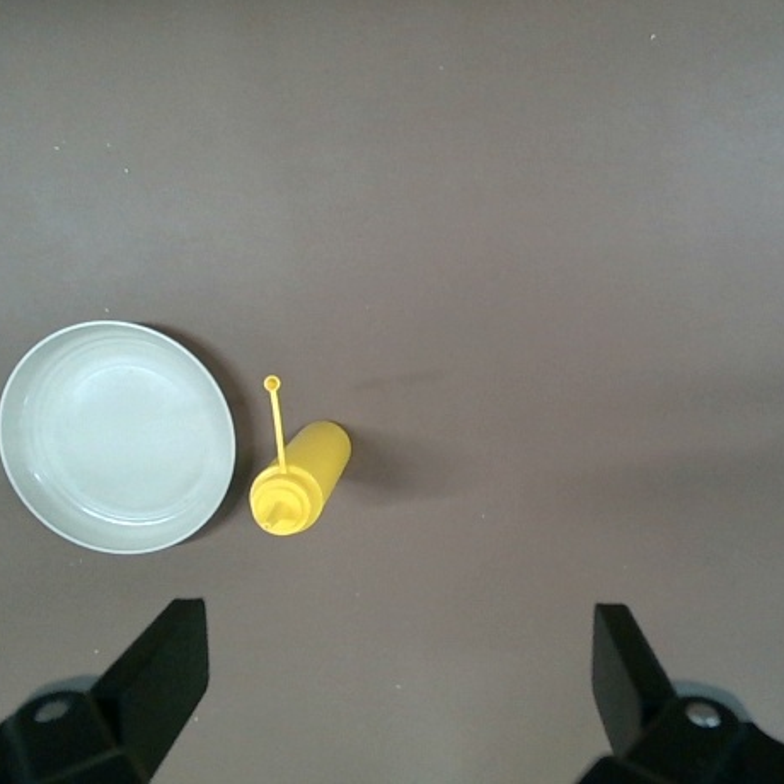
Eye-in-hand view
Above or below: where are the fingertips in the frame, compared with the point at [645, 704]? In the frame, the fingertips are above the point at [645, 704].
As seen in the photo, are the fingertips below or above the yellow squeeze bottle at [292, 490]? In the photo, the fingertips are below the yellow squeeze bottle at [292, 490].
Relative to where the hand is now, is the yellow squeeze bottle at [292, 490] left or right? Confirmed: left.
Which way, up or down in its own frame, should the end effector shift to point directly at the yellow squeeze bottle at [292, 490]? The gripper should go down.
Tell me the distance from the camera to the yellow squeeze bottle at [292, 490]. 41.8 centimeters, roughly.
